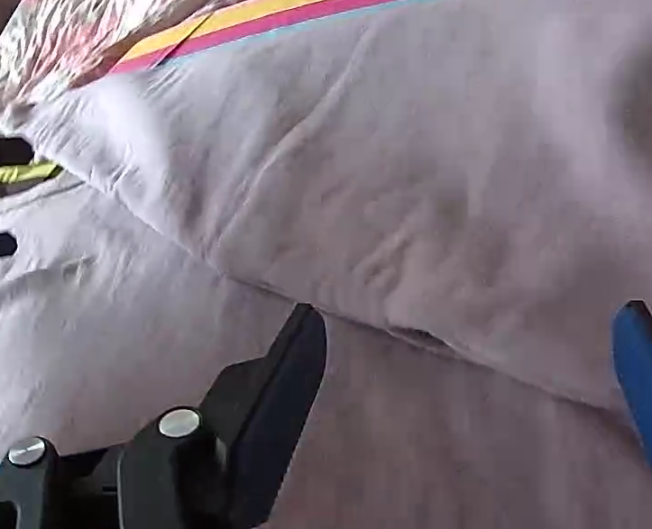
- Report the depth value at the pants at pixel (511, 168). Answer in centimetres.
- about 21 centimetres
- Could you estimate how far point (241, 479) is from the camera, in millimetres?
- about 77 millimetres
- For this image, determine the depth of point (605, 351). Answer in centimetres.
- about 15 centimetres
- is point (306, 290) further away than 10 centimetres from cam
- yes
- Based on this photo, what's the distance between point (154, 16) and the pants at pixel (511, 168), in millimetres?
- about 1143 millimetres
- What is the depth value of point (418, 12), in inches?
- about 12 inches
